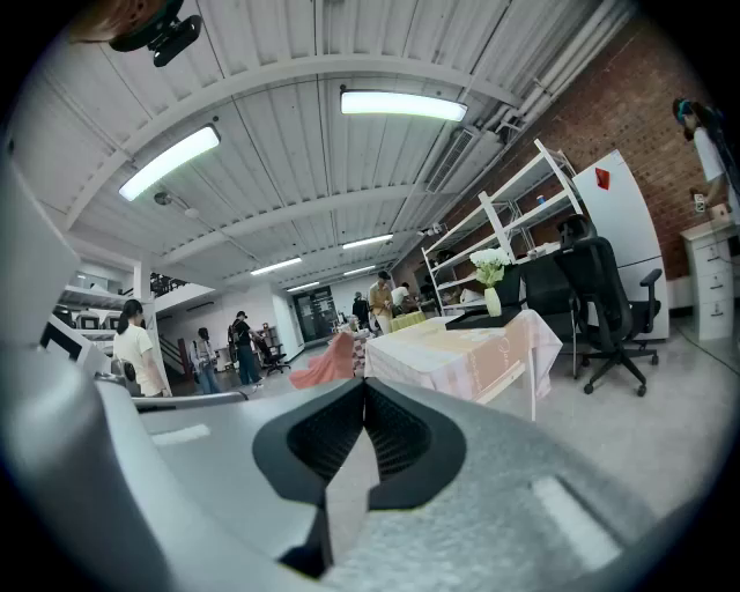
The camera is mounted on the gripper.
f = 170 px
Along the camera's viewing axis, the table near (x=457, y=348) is 0.53 m out.
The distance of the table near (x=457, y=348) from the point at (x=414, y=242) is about 4.90 m.
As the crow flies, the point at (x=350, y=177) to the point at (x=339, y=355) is 2.40 m.
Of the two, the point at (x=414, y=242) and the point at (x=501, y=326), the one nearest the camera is the point at (x=501, y=326).
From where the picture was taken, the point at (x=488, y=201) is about 1.79 m away.
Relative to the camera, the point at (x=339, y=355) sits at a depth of 1.56 m.
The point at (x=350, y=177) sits 2.30 m from the camera.
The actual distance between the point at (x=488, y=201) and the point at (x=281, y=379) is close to 4.87 m.
